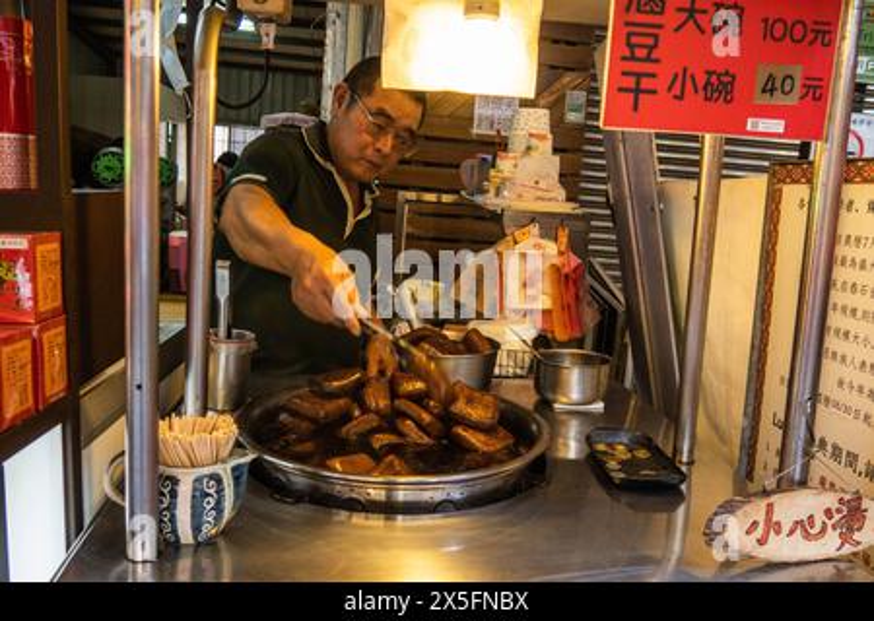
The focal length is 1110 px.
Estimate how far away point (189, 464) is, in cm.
161.0
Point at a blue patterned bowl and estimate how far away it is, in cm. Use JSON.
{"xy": [193, 497], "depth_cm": 159.5}
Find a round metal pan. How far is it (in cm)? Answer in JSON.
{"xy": [397, 486], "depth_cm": 173.8}
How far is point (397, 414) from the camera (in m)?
2.06
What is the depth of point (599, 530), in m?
1.76
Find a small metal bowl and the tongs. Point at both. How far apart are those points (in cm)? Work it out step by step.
Small metal bowl: at (571, 375), depth ≈ 236.0 cm
Tongs: at (416, 361), depth ≈ 223.7 cm
Gap across the image ≈ 32.9 cm
Depth gap = 236.0 − 223.7 = 12.3 cm
Distance = √(gap across the image² + depth gap²) = √(32.9² + 12.3²) = 35.1 cm
